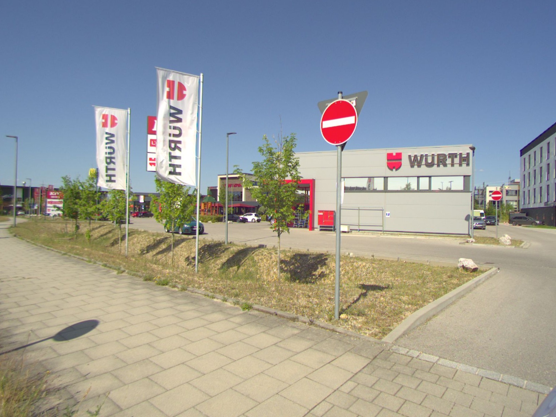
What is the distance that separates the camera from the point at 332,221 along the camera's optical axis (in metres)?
29.3

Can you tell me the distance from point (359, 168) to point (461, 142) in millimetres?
7803

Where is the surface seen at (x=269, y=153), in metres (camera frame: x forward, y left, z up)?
(11.55, 0.26, 1.75)

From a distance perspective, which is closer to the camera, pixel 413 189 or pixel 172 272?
pixel 172 272

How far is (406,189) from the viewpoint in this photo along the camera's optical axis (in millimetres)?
27440

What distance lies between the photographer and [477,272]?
9570 mm

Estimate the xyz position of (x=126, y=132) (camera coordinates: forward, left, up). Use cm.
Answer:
(1844, 782, 378)

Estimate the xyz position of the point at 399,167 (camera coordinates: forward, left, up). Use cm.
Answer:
(2757, -971, 310)

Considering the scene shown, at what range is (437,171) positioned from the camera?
2638 cm

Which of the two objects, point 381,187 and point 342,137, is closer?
point 342,137

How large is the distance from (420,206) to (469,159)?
476cm

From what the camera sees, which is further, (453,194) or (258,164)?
(453,194)

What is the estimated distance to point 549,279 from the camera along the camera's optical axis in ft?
28.0

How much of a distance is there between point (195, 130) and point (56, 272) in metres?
6.92

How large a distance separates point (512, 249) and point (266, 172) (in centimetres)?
1332

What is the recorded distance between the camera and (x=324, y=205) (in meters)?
30.3

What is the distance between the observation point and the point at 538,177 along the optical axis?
59902 millimetres

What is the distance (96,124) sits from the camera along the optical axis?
1776 centimetres

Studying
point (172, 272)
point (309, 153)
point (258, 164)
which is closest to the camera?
point (258, 164)

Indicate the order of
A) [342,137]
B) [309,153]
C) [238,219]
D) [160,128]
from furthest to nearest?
[238,219] → [309,153] → [160,128] → [342,137]

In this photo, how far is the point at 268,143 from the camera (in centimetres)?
1123

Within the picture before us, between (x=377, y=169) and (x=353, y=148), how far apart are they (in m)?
2.70

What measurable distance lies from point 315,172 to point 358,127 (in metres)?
26.2
